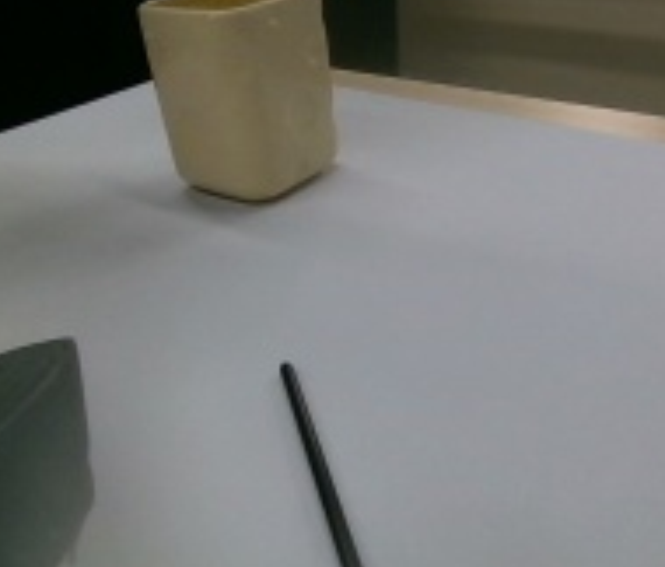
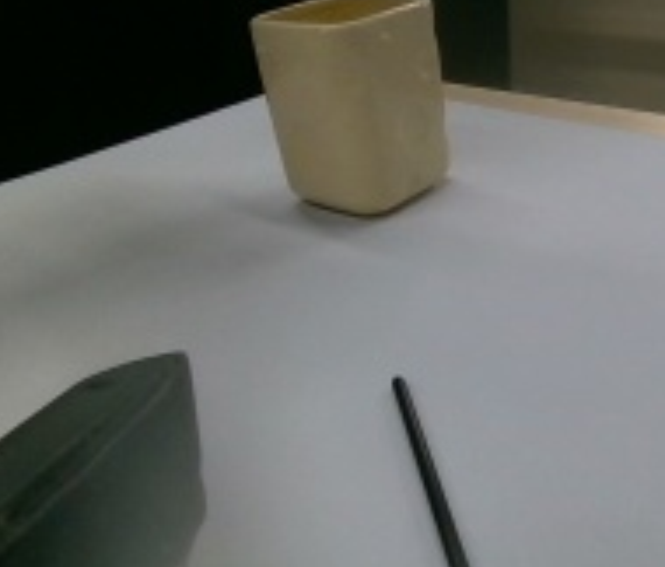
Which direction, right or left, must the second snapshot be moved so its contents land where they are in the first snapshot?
left
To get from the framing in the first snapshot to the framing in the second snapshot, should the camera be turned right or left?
left
